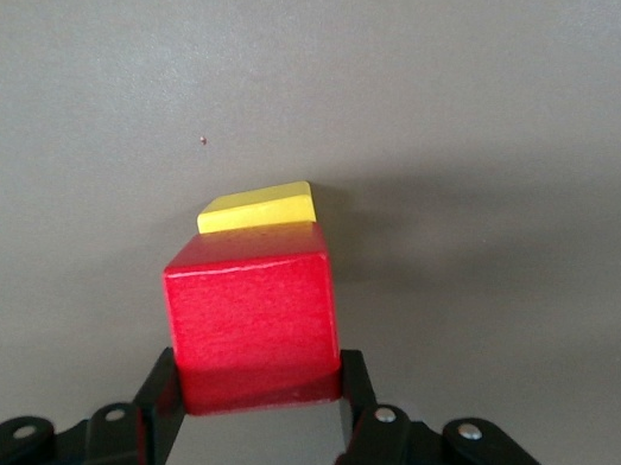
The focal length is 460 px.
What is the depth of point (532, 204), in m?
0.235
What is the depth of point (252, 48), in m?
0.221
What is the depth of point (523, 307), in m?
0.245
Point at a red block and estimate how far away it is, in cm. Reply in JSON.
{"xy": [248, 290], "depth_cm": 13.7}
